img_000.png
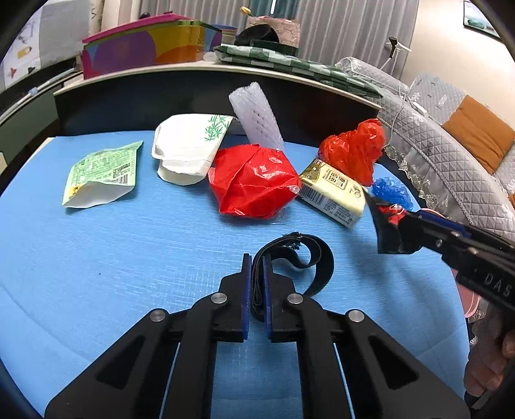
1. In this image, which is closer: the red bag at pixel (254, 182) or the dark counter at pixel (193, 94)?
red bag
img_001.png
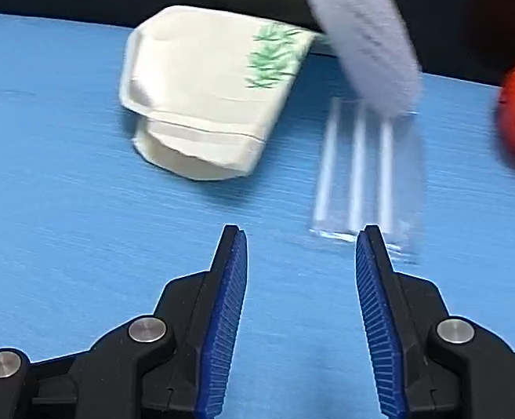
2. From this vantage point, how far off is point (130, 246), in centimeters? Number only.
19.6
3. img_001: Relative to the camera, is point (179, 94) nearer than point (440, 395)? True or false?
False
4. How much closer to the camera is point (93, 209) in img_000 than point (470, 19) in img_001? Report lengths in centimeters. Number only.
10.7
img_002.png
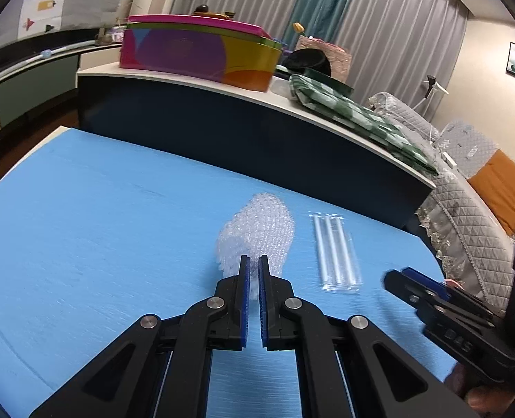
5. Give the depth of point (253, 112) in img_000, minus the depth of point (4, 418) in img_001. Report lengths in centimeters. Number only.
12.1
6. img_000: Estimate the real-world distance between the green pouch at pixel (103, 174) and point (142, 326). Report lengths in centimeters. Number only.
17.7
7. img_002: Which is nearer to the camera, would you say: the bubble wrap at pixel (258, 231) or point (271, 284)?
point (271, 284)
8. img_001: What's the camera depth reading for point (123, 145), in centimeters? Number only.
23.1
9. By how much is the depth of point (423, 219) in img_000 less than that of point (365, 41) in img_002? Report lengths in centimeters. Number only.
123.6
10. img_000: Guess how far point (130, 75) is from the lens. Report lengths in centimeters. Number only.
19.1
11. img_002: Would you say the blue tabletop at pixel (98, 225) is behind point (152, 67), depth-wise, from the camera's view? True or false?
False
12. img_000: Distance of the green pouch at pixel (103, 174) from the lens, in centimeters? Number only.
15.9
